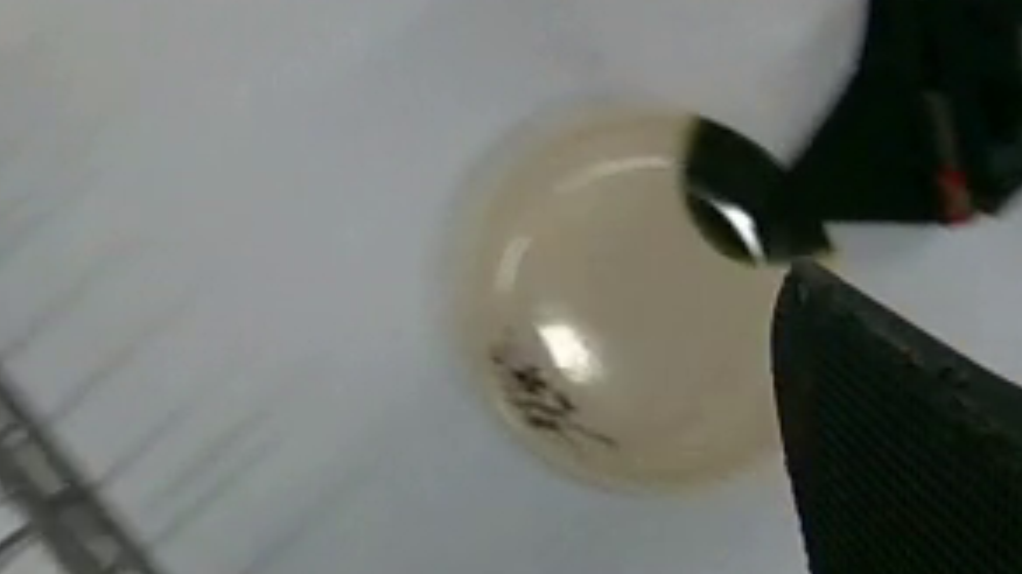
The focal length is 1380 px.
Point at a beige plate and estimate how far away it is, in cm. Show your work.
Pixel: (610, 334)
Endpoints: (617, 113), (617, 484)
Apparent size = 484 - 113 = 371 px
Actual size ~ 15.9 cm
Distance from the camera = focal length * actual size / apparent size = 1380 * 15.9 / 371 = 59.1 cm
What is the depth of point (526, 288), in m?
0.558
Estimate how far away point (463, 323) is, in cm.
54.7
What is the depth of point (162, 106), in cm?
55.7
